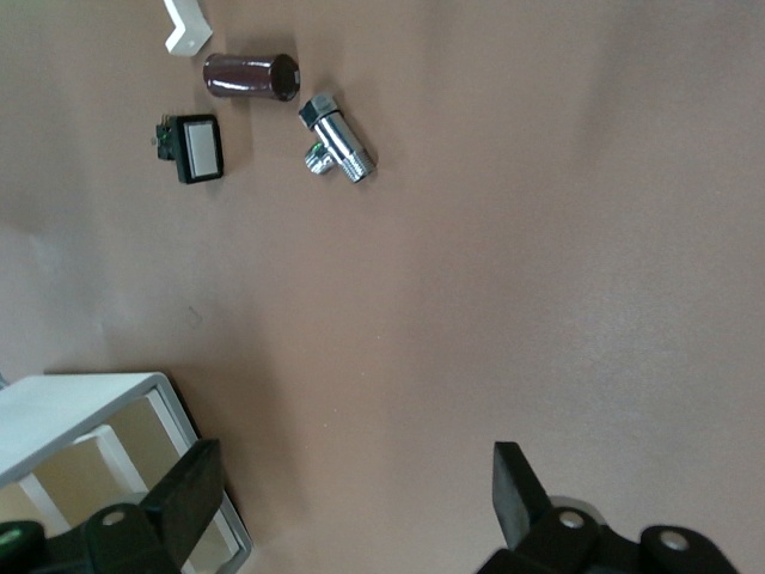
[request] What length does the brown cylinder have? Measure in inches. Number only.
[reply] 2.6
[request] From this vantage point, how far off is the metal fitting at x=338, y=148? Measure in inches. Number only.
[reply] 11.7
